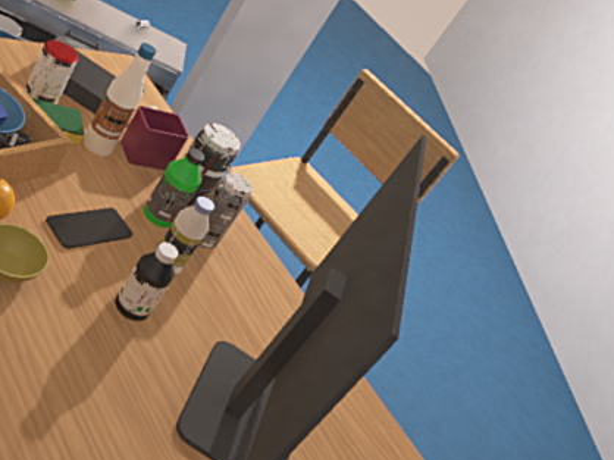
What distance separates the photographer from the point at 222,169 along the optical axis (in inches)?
56.31

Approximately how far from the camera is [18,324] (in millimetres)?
1045

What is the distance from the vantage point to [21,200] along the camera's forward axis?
4.010ft

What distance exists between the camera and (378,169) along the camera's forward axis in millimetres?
2537

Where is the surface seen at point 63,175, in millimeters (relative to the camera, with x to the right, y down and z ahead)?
(-426, -95, 1328)

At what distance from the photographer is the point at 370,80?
98.30 inches

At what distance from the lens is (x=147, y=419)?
3.471 feet

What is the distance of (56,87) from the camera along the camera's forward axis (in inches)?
55.26

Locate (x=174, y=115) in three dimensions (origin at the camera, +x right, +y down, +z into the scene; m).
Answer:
(-0.264, -0.227, 1.516)

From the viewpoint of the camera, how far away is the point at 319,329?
102.0cm

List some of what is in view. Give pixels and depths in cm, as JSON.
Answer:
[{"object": "bottle", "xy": [147, 282], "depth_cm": 113.0}, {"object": "bowl", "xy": [12, 253], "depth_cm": 112.5}]

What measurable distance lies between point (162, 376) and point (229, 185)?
1.183ft
